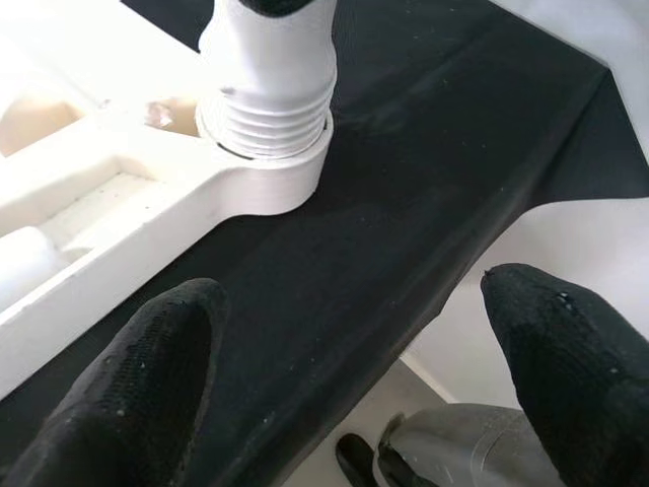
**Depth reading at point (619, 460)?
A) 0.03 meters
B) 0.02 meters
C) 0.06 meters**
C)

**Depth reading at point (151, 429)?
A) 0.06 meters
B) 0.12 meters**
A)

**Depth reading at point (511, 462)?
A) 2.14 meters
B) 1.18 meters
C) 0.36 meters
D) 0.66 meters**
C)

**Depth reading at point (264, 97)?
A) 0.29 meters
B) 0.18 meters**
B)

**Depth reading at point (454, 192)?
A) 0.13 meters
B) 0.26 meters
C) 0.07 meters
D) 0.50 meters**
B)

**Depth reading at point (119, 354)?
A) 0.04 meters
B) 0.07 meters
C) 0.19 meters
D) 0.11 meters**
B)

